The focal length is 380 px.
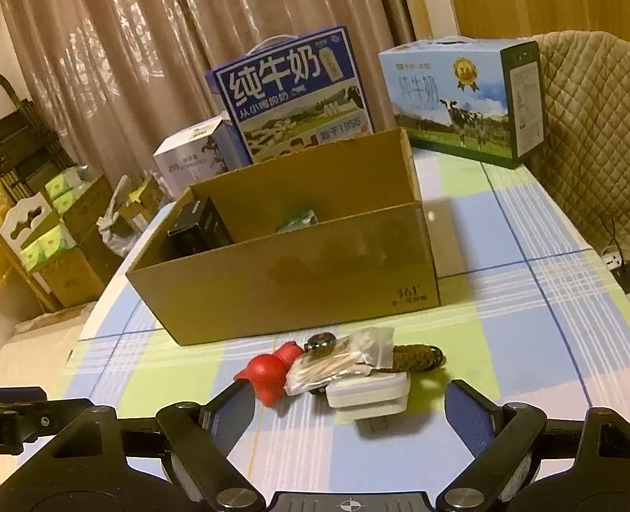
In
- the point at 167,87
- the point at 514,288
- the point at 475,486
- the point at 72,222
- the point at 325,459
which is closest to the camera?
the point at 475,486

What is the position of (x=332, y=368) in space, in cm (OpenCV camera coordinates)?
(1.4, 9.2, 30.7)

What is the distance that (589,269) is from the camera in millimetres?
355

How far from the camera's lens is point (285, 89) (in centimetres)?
56.6

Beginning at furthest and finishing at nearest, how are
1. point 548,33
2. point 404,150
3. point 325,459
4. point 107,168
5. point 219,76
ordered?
1. point 107,168
2. point 548,33
3. point 219,76
4. point 404,150
5. point 325,459

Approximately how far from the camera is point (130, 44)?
4.756 ft

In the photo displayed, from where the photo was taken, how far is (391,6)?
1.27 metres

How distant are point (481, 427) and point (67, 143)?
2335 mm

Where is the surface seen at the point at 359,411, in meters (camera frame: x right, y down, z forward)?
(0.033, 0.119, 0.281)

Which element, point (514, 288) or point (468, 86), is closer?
point (514, 288)

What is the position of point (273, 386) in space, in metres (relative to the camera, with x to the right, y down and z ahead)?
(-0.040, 0.120, 0.345)

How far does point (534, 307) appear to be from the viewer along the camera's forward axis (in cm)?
34.6

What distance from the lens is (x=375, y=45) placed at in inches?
53.34

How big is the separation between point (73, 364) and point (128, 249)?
0.82 metres

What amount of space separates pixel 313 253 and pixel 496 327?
193 mm

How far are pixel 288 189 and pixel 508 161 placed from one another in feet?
1.17

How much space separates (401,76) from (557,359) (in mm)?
570

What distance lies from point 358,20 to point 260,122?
108.1cm

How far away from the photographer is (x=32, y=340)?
4.225ft

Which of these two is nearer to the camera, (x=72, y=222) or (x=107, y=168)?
(x=72, y=222)

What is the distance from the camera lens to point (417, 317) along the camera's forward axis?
1.287 feet

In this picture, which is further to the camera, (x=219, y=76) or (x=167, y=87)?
(x=167, y=87)

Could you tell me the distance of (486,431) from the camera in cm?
8.5
